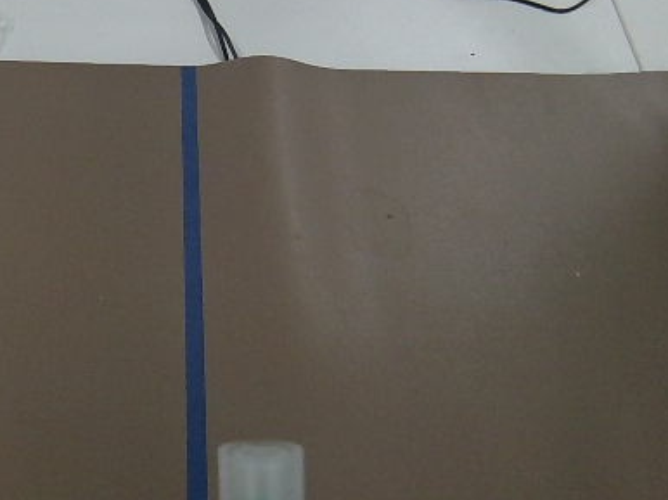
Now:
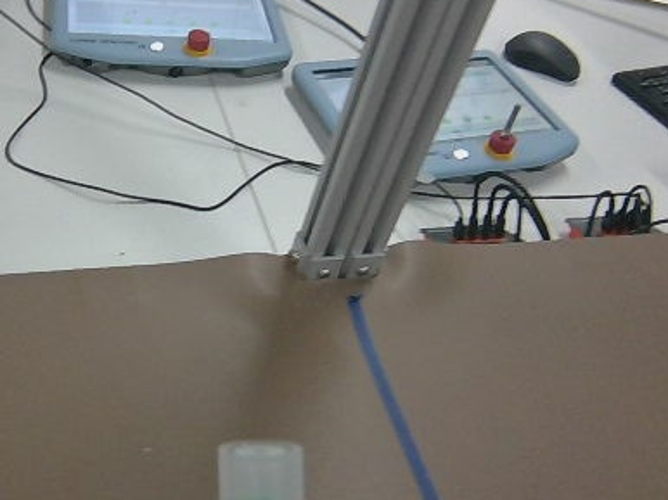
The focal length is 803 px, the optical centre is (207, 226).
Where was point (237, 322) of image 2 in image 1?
[657, 148]
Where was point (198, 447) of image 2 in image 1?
[626, 277]
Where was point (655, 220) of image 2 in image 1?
out of view
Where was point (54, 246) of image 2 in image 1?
[399, 40]
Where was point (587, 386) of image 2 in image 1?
out of view
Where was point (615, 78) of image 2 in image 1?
out of view
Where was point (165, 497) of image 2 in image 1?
[597, 324]
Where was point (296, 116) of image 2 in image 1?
out of view
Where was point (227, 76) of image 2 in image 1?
out of view
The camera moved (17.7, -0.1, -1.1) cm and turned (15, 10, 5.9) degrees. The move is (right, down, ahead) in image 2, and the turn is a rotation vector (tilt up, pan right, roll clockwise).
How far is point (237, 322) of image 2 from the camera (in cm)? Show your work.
Same point in image 1: (657, 148)
Lens distortion: small
Corrected for the turn = (657, 148) rotated by (-15, -10, -5.9) degrees = (489, 322)
Parallax in x = 489 − 237 = 252 px
Pixels from centre = 489 − 207 = 282 px
Depth = (focal length × move right − pixels from centre × move ahead) ÷ parallax = (803 × 17.7 − 282 × (-1.1)) ÷ 252 = (14213.1 − (-310.2)) ÷ 252 = 14523.3 ÷ 252 = 57.6 cm
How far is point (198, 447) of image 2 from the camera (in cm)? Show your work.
Same point in image 1: (626, 277)
Lens distortion: small
Corrected for the turn = (626, 277) rotated by (-15, -10, -5.9) degrees = (488, 449)
Parallax in x = 488 − 198 = 290 px
Pixels from centre = 488 − 207 = 281 px
Depth = (focal length × move right − pixels from centre × move ahead) ÷ parallax = (803 × 17.7 − 281 × (-1.1)) ÷ 290 = (14213.1 − (-309.1)) ÷ 290 = 14522.2 ÷ 290 = 50.1 cm
